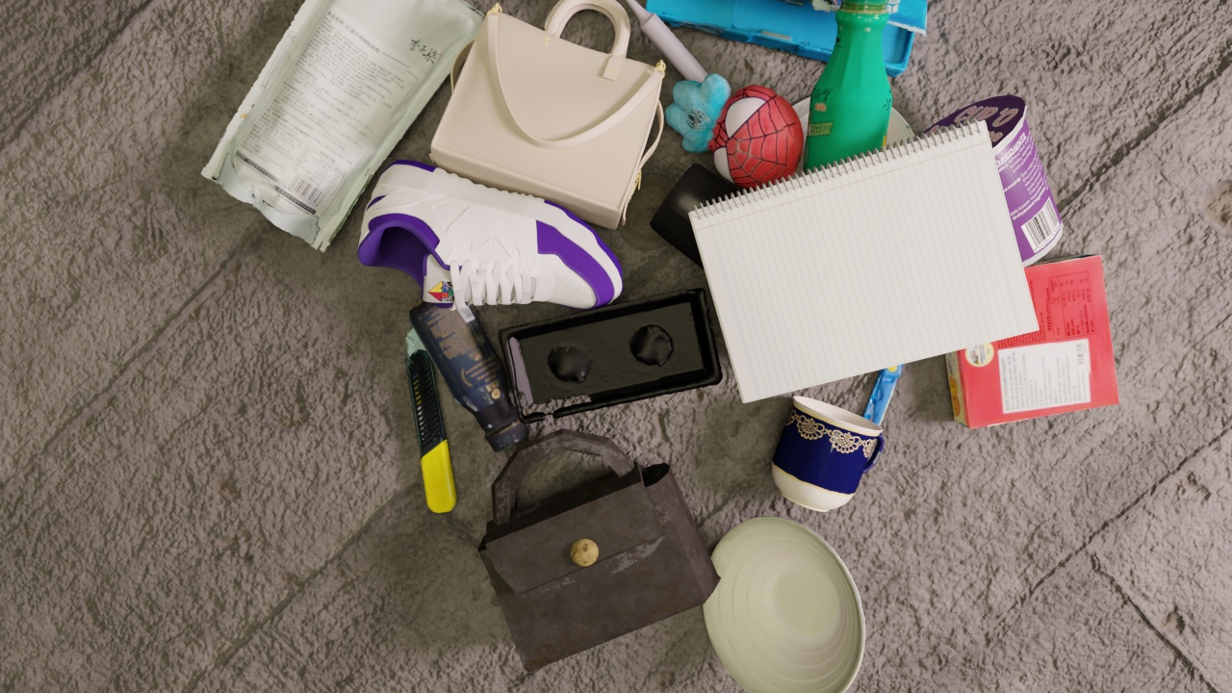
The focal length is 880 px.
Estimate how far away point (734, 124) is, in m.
0.759
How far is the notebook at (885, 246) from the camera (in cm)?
73.6
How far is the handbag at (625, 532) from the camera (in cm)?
82.7
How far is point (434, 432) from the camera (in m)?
0.849
